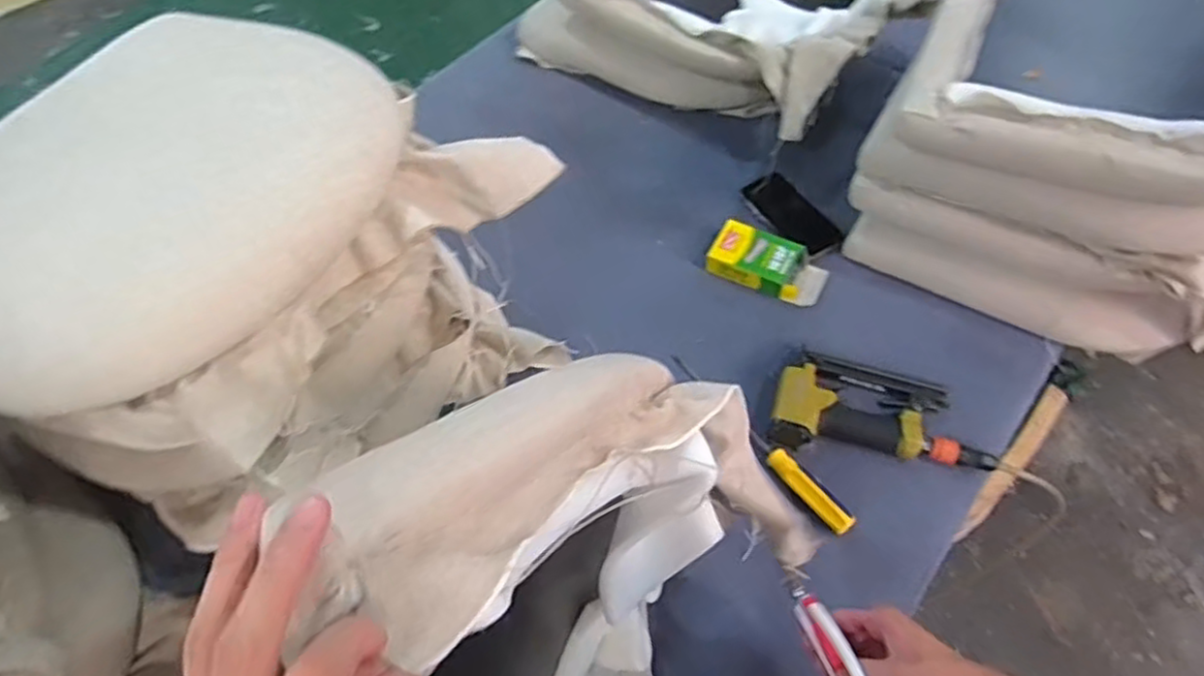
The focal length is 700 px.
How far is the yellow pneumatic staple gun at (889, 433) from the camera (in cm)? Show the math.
Endpoints: (767, 433), (999, 459)
True span: about 28.0 cm
Span in the image = sqrt((999 - 767)^2 + (459 - 433)^2) = 233 px
Distance = focal length * true span / span in the image = 700 * 28.0 / 233 = 84.1 cm
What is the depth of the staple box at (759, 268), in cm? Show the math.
Endpoints: (711, 242), (824, 286)
True span: about 16.4 cm
Span in the image = sqrt((824 - 711)^2 + (286 - 242)^2) = 121 px
Distance = focal length * true span / span in the image = 700 * 16.4 / 121 = 94.9 cm
